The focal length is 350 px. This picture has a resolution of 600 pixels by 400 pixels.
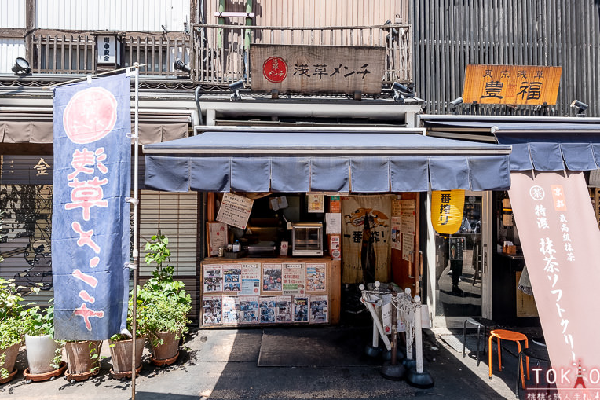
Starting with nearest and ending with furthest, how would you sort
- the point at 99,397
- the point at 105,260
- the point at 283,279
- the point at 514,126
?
1. the point at 105,260
2. the point at 99,397
3. the point at 514,126
4. the point at 283,279

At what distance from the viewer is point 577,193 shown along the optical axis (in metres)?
4.83

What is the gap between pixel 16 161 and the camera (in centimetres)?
707

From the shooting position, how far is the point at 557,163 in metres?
5.03

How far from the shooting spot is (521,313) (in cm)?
711

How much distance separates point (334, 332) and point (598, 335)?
4.03m

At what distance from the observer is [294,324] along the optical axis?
271 inches

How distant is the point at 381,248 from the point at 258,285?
10.0 feet

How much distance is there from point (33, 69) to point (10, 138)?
2.49 metres

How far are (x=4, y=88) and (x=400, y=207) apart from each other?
26.9 feet

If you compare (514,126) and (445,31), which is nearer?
(514,126)

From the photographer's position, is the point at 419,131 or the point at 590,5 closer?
the point at 419,131

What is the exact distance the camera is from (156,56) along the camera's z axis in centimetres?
742

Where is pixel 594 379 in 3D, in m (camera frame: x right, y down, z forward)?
(3.25, 1.98, 3.75)

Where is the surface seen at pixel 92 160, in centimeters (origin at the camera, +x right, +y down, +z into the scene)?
(-227, -43, 381)

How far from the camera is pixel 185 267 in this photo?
7169 mm

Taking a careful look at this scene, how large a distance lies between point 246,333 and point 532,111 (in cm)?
775

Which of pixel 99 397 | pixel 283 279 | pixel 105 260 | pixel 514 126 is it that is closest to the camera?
pixel 105 260

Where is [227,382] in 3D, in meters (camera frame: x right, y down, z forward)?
(-1.03, 2.60, 4.91)

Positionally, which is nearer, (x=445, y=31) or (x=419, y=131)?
(x=419, y=131)

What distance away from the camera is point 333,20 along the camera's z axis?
764 cm

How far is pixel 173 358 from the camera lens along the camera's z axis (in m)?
5.34

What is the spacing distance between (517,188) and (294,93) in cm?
405
